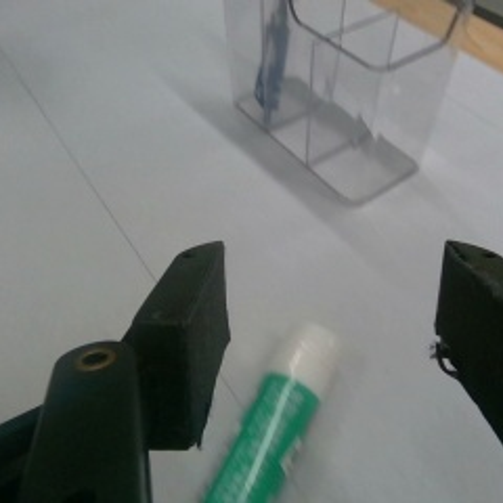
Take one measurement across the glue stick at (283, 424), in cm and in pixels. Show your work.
Real span ≈ 2.1 cm
Opposite edges: (251, 408), (303, 435)
Span in pixels = √((303 - 251)² + (435 - 408)²) = 59 px
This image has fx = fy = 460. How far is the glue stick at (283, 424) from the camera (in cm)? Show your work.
Distance = focal length × real span / span in pixels = 460 × 2.1 / 59 = 16.4 cm
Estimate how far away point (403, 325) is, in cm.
21.5
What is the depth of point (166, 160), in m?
0.281
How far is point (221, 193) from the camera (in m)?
0.264
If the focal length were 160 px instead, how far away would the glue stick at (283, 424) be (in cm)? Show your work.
Distance = focal length × real span / span in pixels = 160 × 2.1 / 59 = 5.7 cm
